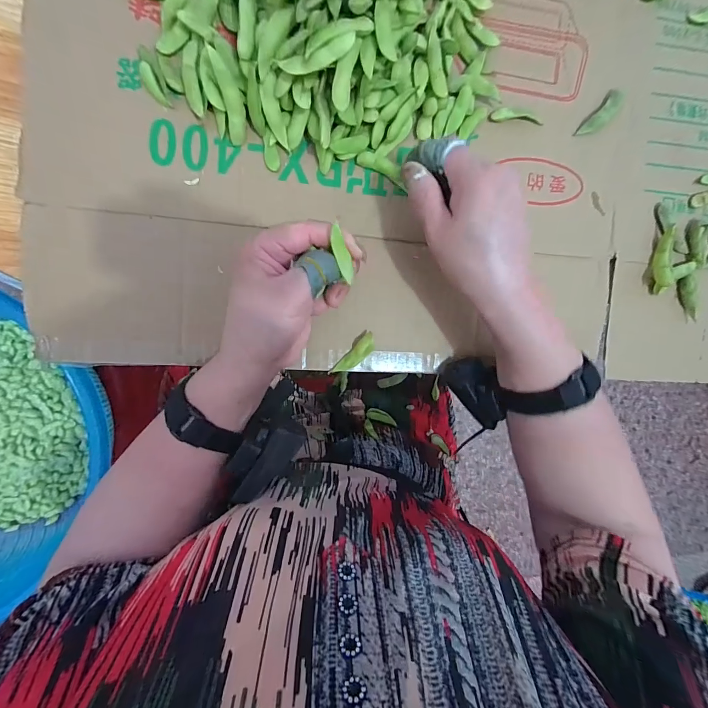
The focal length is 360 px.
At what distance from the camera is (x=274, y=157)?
0.949ft

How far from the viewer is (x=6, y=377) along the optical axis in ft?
1.510

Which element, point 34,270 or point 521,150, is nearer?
point 34,270

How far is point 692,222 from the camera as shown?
1.129 ft

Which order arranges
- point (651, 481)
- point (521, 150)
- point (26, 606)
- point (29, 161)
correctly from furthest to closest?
1. point (651, 481)
2. point (521, 150)
3. point (29, 161)
4. point (26, 606)

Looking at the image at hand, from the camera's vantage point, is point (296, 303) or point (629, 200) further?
point (629, 200)

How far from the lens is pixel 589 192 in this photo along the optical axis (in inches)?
13.30

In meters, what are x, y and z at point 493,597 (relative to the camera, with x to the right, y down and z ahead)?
(0.087, 0.151, 0.222)

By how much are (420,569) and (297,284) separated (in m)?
0.207

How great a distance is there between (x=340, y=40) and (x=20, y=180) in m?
0.250

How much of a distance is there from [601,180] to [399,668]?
16.55 inches

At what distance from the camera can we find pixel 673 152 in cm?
34.3

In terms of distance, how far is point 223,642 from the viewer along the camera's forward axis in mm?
187

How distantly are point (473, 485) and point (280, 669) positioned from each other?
3.393 ft

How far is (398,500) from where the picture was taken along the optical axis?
0.339 meters

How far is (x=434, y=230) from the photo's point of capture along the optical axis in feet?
0.821

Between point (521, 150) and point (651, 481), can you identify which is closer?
point (521, 150)

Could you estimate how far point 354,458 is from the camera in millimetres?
418

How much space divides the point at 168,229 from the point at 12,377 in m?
0.371

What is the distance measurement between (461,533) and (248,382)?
196 mm

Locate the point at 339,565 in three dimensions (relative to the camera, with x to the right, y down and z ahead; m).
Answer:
(-0.010, 0.142, 0.239)

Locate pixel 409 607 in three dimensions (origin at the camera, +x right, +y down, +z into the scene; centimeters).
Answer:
(3.3, 15.4, 21.6)

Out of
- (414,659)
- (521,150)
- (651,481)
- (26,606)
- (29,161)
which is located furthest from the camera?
(651,481)
